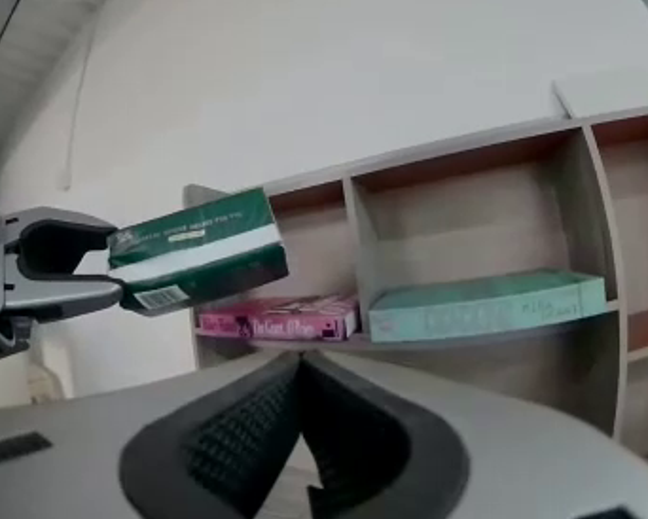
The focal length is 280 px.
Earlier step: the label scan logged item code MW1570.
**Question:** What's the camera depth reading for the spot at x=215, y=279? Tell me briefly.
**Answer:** Looks like 0.235 metres.

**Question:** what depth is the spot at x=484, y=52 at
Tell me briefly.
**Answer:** Somewhere near 0.398 metres.

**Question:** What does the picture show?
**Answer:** A gripper on the left holds a green and white box in front of a shelf with a pink box and a mint-green box, with another black-fingered gripper in the foreground.

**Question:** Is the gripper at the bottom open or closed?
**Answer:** It looks closed, with its black fingertips meeting.

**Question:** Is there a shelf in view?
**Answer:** Yes, there is a shelf against the wall.

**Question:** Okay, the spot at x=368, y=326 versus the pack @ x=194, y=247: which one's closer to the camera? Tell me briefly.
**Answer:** The pack @ x=194, y=247, by the look of it.

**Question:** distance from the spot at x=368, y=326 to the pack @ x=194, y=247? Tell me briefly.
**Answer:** ~0.229 metres

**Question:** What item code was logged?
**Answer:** The logged item code was MW1570.

